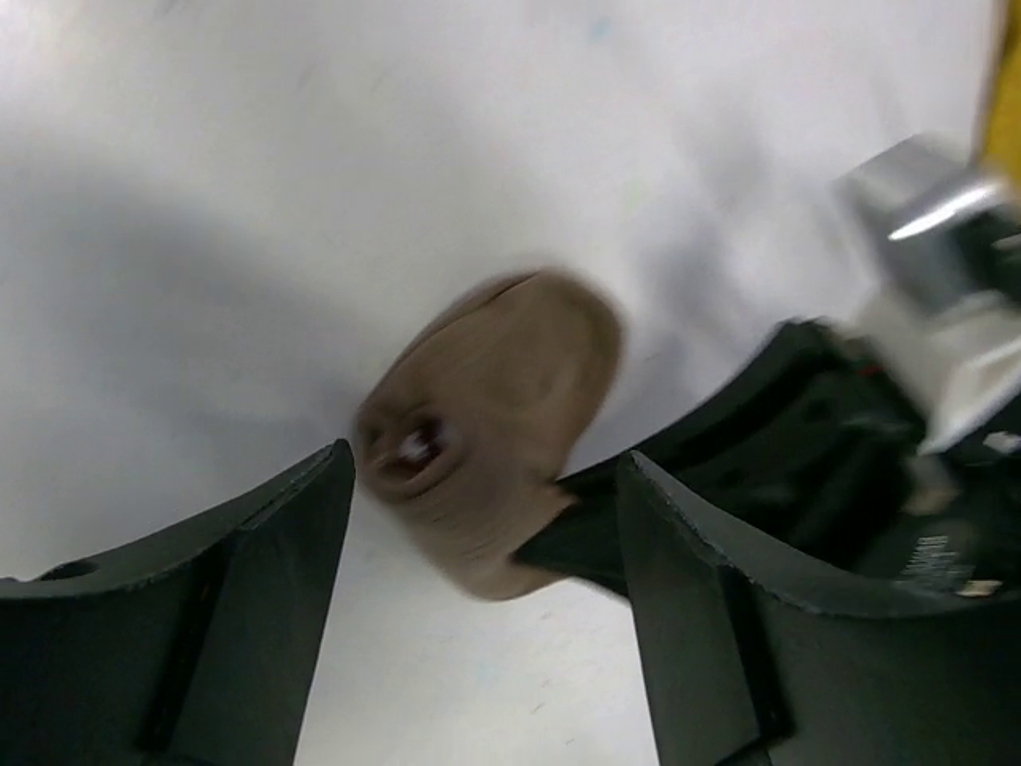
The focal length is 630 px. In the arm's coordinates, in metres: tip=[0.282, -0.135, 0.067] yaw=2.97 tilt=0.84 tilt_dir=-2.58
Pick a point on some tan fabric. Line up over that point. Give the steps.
Tan fabric: pixel (473, 422)
Where the gripper would land: (364, 389)
Error right in the picture ≈ 0.030 m
Error up in the picture ≈ -0.013 m
Picture right, in the arm's axes = (cos(yaw), sin(yaw)) = (cos(2.97), sin(2.97)) = (-0.985, 0.171)
Picture up, in the arm's axes = (-sin(yaw), cos(yaw)) = (-0.171, -0.985)
Move = error right × picture right + error up × picture up = 0.030 × (-0.985, 0.171) + (-0.013) × (-0.171, -0.985) = (-0.027, 0.018) m
Target = tip + move = (0.282, -0.135) + (-0.027, 0.018) = (0.255, -0.117) m
Distance to move = √((-0.027)² + 0.018²) = 0.032 m
Already lined up (within 0.02 m)? 0.032 ≥ 0.02, so no
